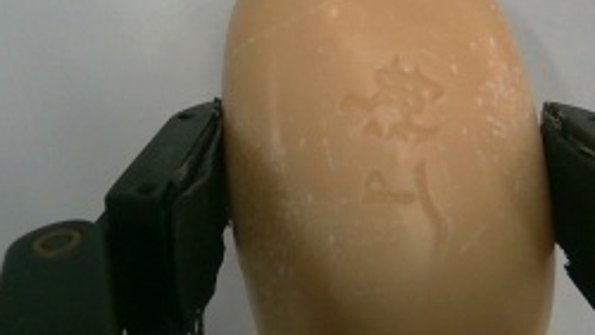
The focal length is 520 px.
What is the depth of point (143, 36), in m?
0.140
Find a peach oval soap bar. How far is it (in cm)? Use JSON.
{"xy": [386, 169], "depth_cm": 7.6}
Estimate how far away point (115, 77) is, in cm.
13.8
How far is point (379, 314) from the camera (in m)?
0.073
